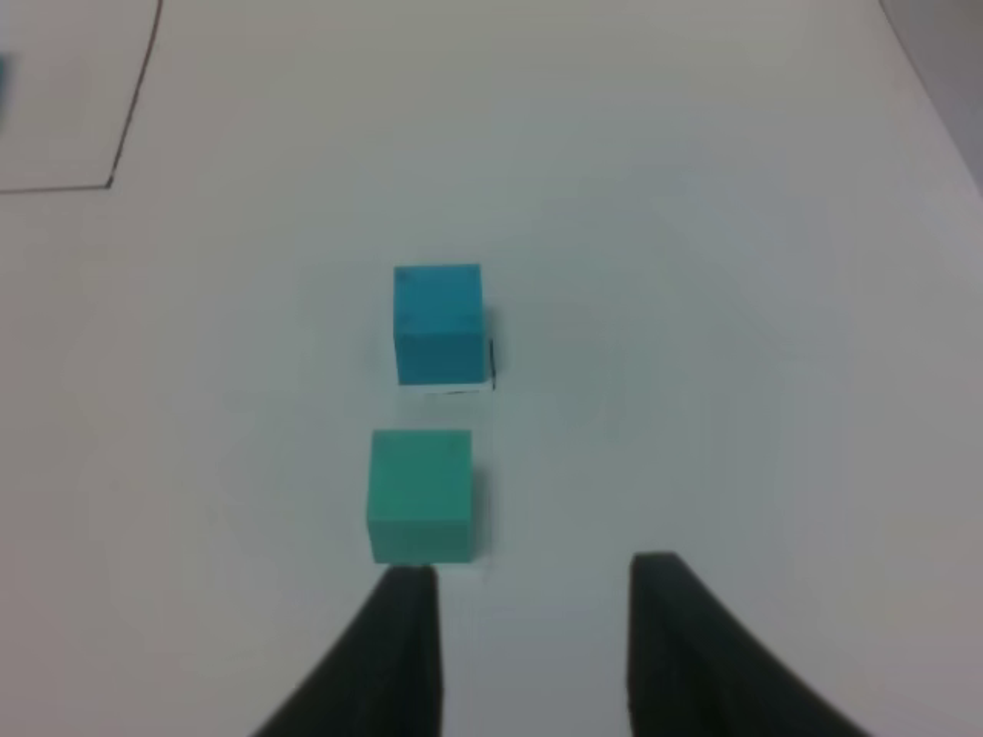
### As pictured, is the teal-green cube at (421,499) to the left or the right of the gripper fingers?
left

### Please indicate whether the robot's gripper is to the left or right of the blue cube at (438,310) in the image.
right

